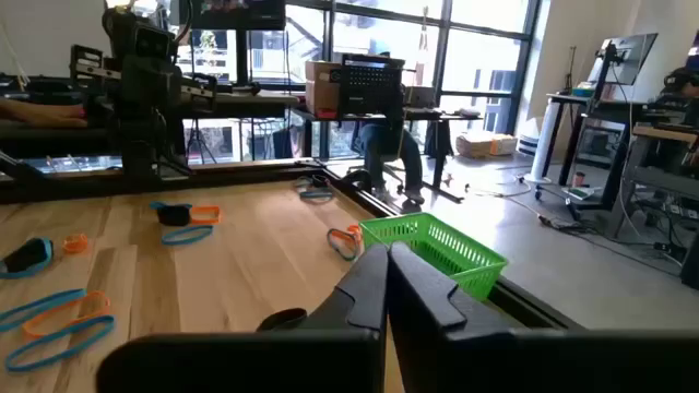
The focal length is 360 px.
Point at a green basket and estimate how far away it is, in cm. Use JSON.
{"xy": [464, 260], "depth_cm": 43.5}
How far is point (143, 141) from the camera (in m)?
0.638
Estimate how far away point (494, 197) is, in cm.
345.5
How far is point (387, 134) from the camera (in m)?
2.907
